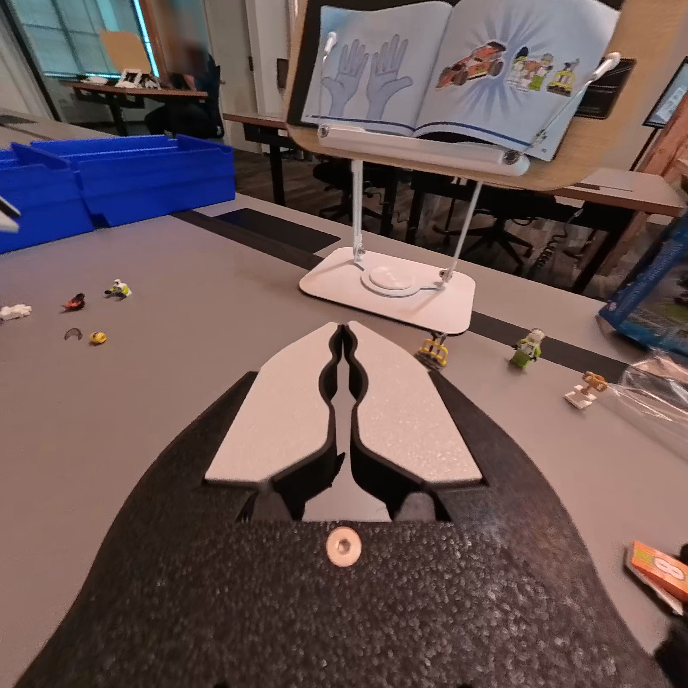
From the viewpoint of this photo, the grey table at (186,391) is 10 inches away.
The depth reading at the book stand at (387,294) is 15 inches.
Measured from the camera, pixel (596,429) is 10 inches away.
